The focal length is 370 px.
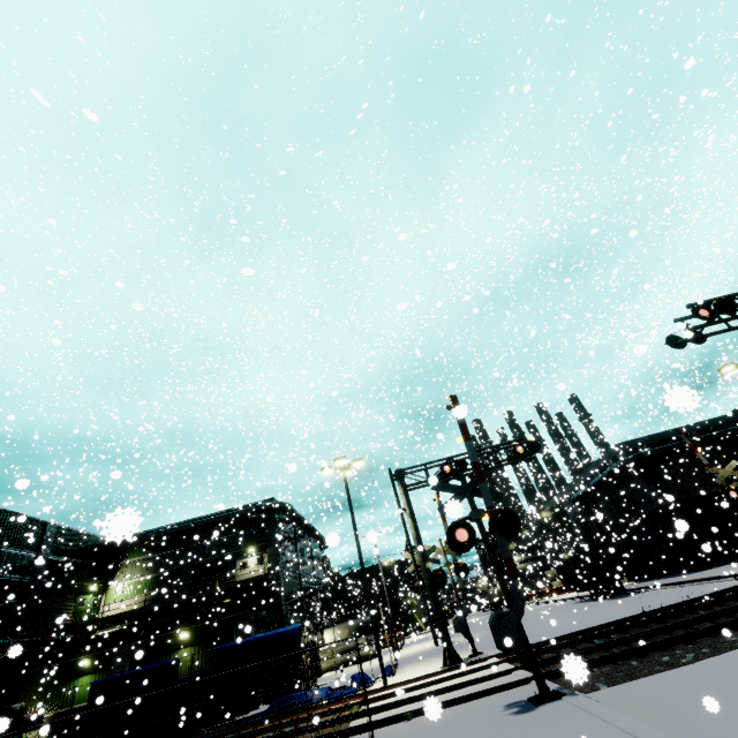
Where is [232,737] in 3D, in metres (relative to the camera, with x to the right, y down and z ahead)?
(-4.67, 12.58, 12.60)

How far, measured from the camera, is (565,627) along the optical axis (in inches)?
807

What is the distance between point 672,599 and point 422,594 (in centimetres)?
1431

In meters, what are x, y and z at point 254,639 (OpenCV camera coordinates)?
(-5.35, 12.62, 17.22)

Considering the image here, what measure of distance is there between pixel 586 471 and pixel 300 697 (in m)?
34.8

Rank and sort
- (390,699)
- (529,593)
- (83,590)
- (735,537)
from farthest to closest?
(529,593)
(83,590)
(735,537)
(390,699)

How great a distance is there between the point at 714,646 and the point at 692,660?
3.15 ft

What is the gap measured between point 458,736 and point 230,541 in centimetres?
3362

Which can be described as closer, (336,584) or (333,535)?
(333,535)

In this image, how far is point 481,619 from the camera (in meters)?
55.5

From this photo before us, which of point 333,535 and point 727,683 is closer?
point 333,535

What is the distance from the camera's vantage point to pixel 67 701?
2330 cm

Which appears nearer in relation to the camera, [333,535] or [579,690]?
[333,535]

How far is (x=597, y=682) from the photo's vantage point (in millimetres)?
8711

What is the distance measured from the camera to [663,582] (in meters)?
27.0

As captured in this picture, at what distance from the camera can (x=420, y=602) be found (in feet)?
227

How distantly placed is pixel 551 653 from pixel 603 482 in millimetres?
27742

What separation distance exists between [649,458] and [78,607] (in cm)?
5031

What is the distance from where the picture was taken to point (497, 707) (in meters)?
8.20

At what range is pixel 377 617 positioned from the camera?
6631cm

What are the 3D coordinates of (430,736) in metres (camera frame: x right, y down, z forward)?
(1.26, 7.50, 7.54)

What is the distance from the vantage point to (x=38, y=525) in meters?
29.2

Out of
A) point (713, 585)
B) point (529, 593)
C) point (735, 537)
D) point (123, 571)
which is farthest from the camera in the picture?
point (529, 593)
